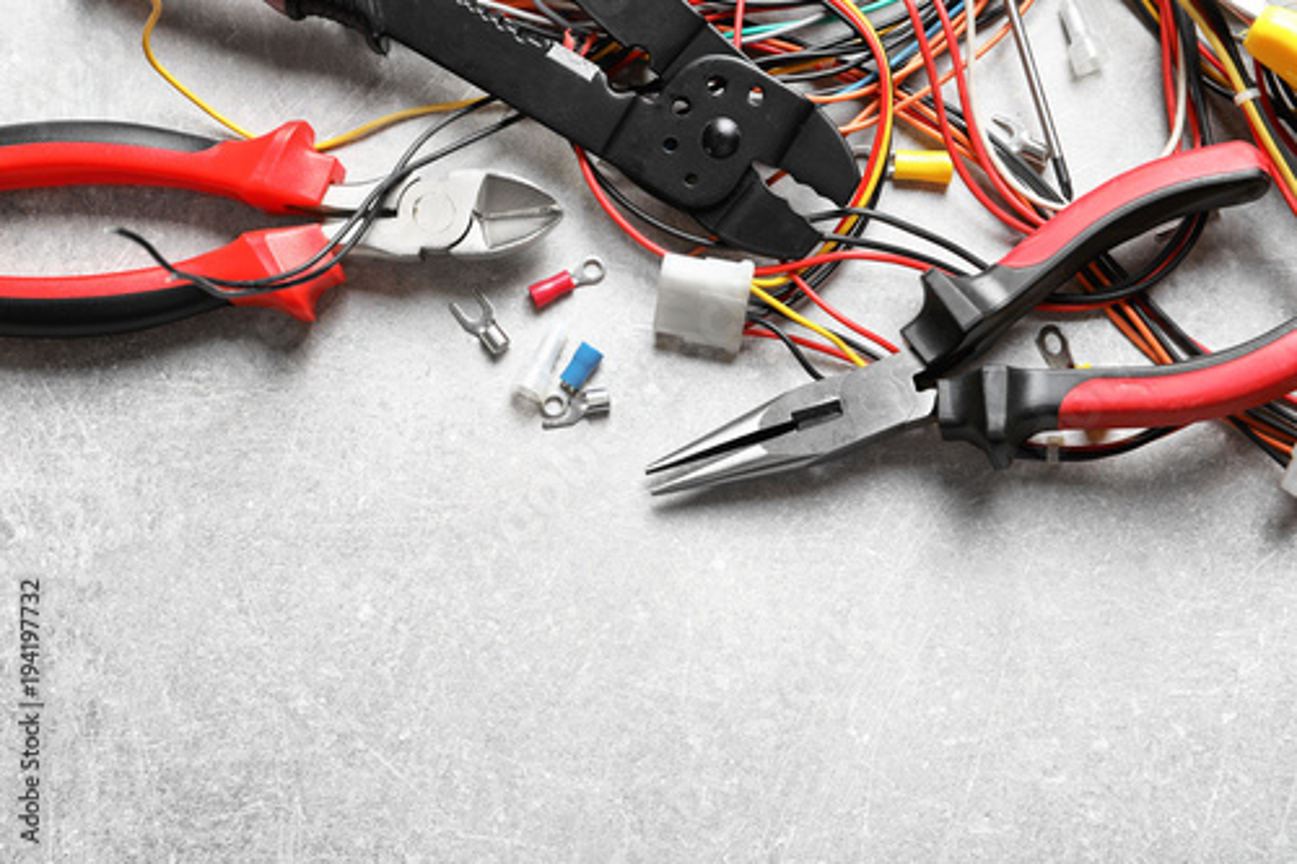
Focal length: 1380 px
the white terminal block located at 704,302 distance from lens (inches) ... 14
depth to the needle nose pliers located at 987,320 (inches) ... 13
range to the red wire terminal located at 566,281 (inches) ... 14
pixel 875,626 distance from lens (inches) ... 14
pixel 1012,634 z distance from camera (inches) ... 14
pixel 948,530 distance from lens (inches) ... 14
